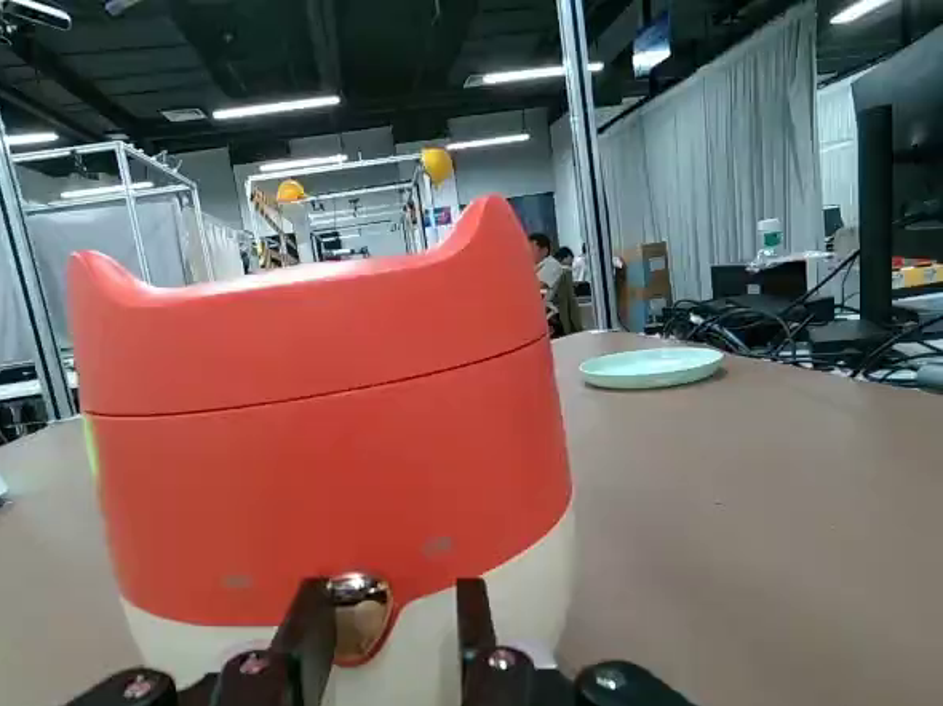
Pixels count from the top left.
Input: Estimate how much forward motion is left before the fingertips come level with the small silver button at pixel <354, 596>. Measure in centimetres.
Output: 1.2 cm
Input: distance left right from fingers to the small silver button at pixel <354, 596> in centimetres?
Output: 1.3 cm left
